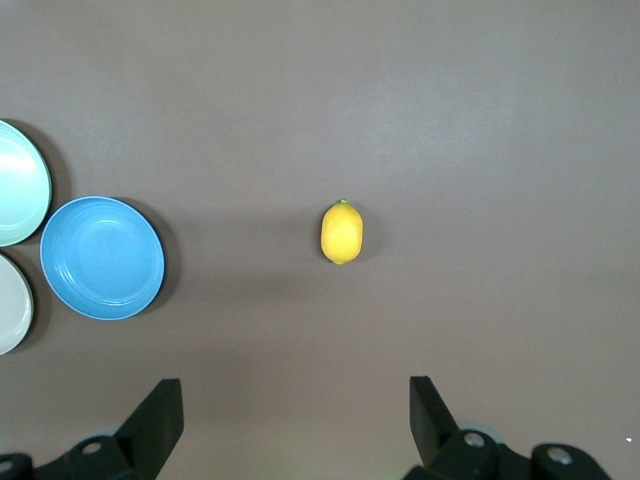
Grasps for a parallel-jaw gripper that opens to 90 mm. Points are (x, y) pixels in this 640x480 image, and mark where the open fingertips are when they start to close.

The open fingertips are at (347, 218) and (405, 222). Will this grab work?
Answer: No

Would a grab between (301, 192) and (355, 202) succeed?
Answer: No

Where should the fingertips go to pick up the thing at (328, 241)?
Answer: [[315, 231], [368, 234]]

